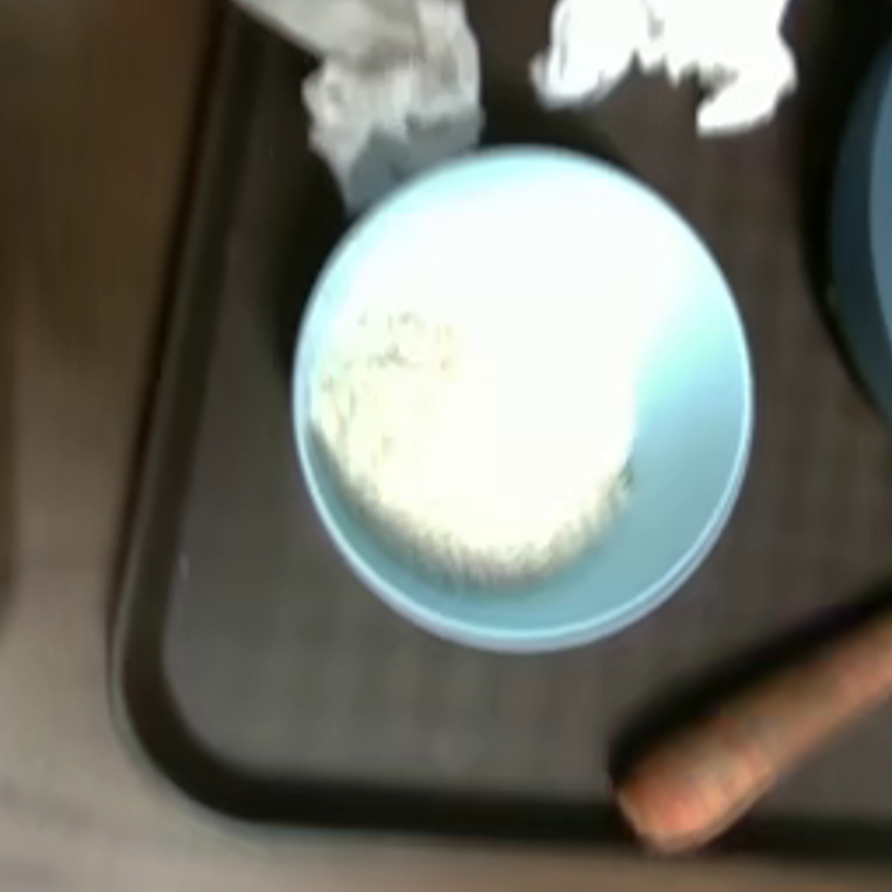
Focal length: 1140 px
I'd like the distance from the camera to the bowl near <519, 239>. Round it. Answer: approx. 30 cm
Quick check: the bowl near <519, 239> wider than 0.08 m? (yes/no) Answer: yes
